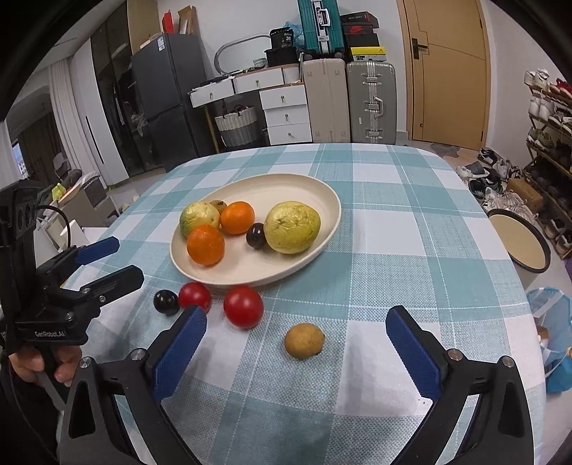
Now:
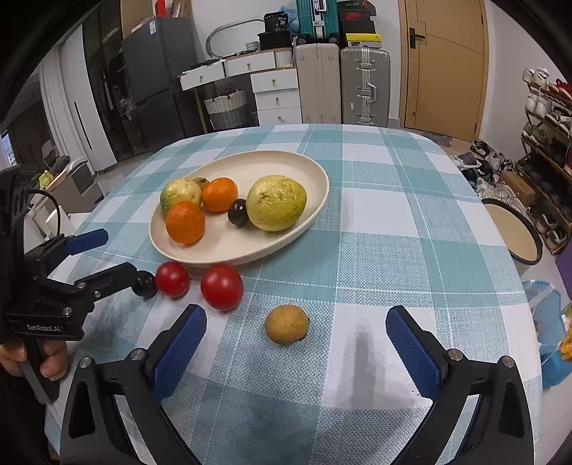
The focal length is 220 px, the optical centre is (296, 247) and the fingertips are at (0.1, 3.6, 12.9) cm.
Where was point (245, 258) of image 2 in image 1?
[264, 280]
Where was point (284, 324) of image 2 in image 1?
[302, 340]
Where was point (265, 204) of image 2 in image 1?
[283, 230]
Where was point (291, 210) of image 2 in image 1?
[306, 235]
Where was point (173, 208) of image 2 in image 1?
[193, 231]
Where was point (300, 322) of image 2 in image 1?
[317, 338]
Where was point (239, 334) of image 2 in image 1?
[260, 350]
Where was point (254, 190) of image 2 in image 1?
[271, 216]
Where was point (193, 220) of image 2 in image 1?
[214, 243]
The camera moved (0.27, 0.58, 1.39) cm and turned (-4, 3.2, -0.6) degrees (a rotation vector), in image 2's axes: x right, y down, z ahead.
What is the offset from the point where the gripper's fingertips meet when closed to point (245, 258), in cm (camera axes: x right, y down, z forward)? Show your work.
Match in image 1: (264, 280)
Lens distortion: small
With the camera's turn undone = (264, 280) rotated by (4, -3.2, 0.6) degrees = (251, 264)
Disparity in x = 251 - 245 = 6 px, too small to triangulate
Estimated depth: about 15.6 cm
Right of the camera = (x - centre x) * depth / focal length = (245 - 296) * 15.6 / 220 = -3.6 cm
Down from the camera = (y - centre y) * depth / focal length = (258 - 247) * 15.6 / 220 = 0.8 cm
Offset = (right, down, depth) - fingertips = (-3.6, 0.8, 15.6) - (0.1, 3.6, 12.9) = (-3.7, -2.8, 2.7) cm
Is that point where the fingertips would close? no
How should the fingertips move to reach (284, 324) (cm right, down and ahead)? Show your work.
Match in image 1: (302, 340)
Lens distortion: small
With the camera's turn undone = (302, 340) rotated by (4, -3.2, 0.6) degrees = (289, 322)
Disparity in x = 289 - 284 = 5 px, too small to triangulate
Estimated depth: about 11.8 cm
Right of the camera: about -0.7 cm
Down from the camera: about 4.3 cm
Offset = (right, down, depth) - fingertips = (-0.7, 4.3, 11.8) - (0.1, 3.6, 12.9) = (-0.8, 0.7, -1.1) cm
Is that point where the fingertips would close? yes
